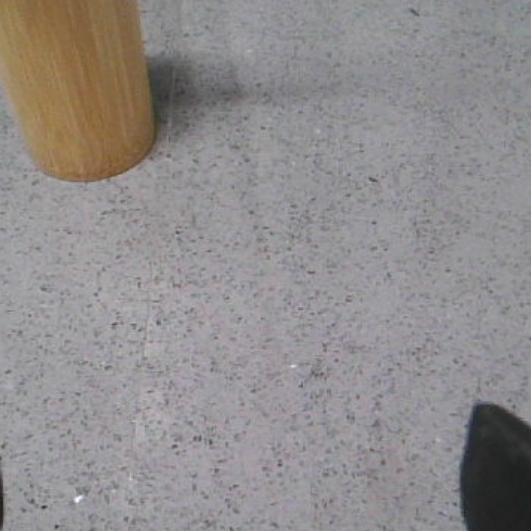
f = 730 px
Camera-to-holder at pixel (x=58, y=54) range? 14.3 inches.
what's the in-plane offset to the holder at pixel (x=58, y=54) from the tool tip's line 3.5 inches left, 1.6 inches up.
